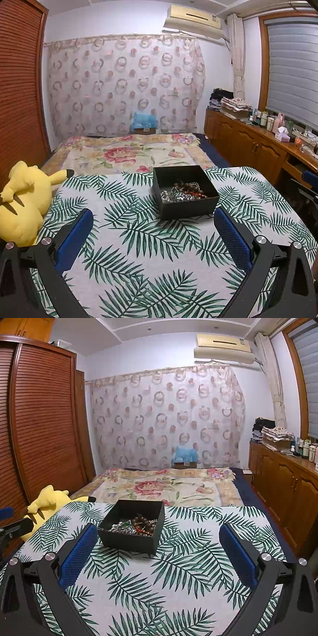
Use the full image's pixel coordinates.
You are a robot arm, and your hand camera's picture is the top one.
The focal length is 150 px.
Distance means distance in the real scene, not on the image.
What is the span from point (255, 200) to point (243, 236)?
37.7cm

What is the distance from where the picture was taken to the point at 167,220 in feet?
1.00

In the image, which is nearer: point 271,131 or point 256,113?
point 271,131

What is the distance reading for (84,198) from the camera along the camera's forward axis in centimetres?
34.1

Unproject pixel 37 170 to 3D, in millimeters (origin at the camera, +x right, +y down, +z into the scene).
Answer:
(-570, 46, 535)

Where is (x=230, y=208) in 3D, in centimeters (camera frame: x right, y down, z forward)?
(18.5, 12.3, 33.9)

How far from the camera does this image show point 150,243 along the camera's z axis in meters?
0.25

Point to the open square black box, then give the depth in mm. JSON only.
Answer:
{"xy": [188, 210], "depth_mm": 299}

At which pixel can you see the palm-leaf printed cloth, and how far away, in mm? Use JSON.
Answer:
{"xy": [129, 244], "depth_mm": 247}

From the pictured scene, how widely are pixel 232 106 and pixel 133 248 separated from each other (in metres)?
1.87

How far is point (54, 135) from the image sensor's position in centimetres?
192.9

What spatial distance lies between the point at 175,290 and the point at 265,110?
2.19m

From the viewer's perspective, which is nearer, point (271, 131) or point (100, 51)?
point (271, 131)

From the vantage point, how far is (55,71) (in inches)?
58.99

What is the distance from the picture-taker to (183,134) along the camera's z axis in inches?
64.25

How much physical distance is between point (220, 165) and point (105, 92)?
5.622 ft

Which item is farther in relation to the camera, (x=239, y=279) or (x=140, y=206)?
(x=140, y=206)

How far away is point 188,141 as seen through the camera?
1.49 meters

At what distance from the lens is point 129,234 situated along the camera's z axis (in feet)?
0.88
